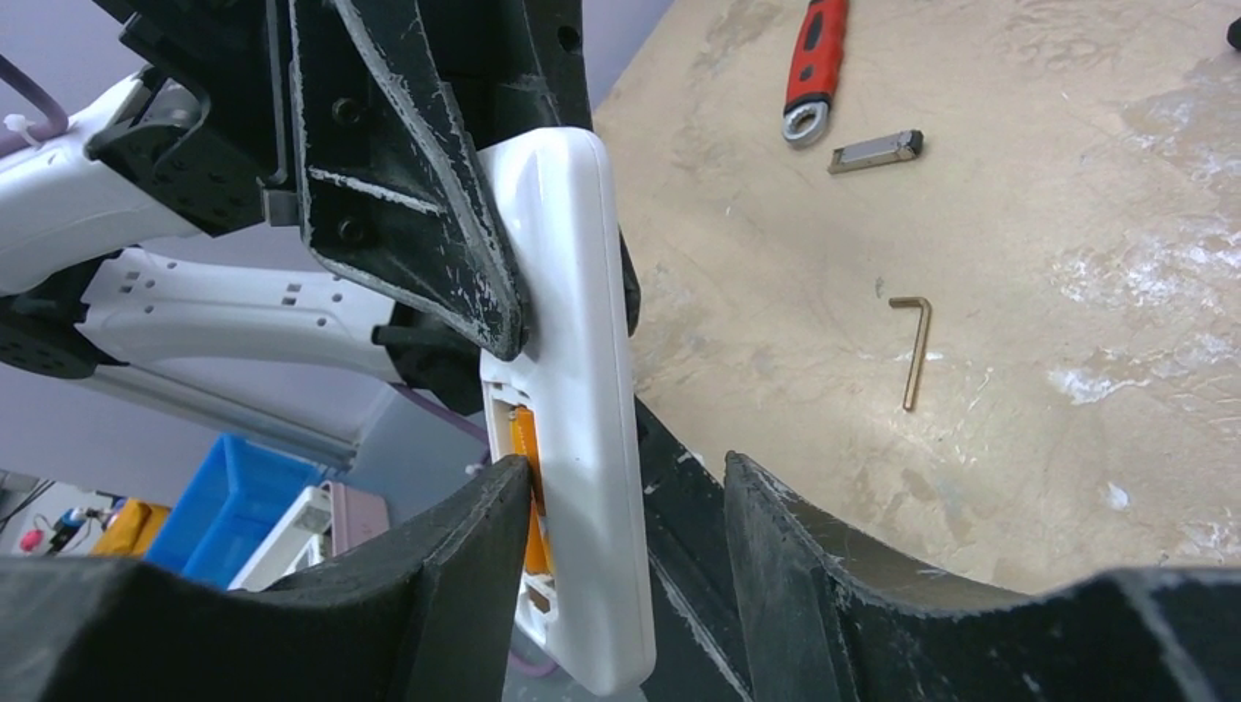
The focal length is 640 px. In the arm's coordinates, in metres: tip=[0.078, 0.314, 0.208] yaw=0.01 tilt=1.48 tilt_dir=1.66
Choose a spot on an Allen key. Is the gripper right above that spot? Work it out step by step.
Allen key: pixel (897, 303)
Spot straight below the gripper: (624, 471)
Gap right in the picture ≈ 0.025 m
Gap up in the picture ≈ 0.155 m
Picture right, in the arm's axes = (cos(yaw), sin(yaw)) = (cos(0.01), sin(0.01)) = (1.000, 0.010)
Picture up, in the arm's axes = (-sin(yaw), cos(yaw)) = (-0.010, 1.000)
Move = gap right × picture right + gap up × picture up = 0.025 × (1.000, 0.010) + 0.155 × (-0.010, 1.000) = (0.023, 0.155) m
New position = tip + move = (0.078, 0.314) + (0.023, 0.155) = (0.101, 0.469) m
Distance to move = √(0.023² + 0.155²) = 0.157 m
Lined up (within 0.02 m)? 0.157 ≥ 0.02, so no
